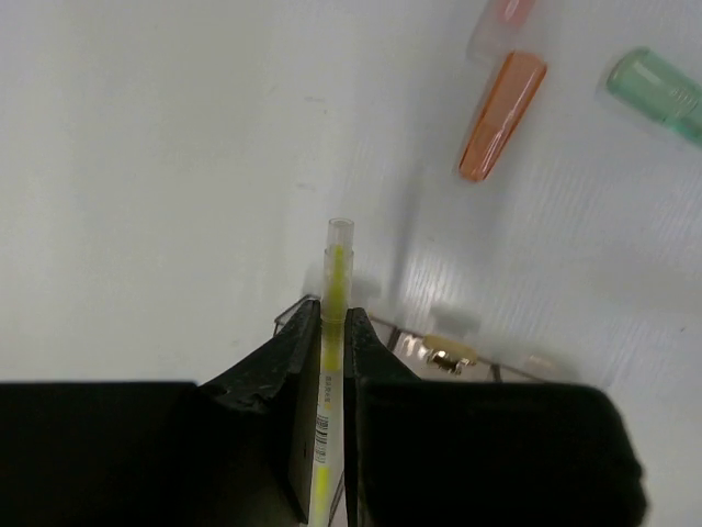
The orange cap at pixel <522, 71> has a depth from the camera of 0.27 metres.
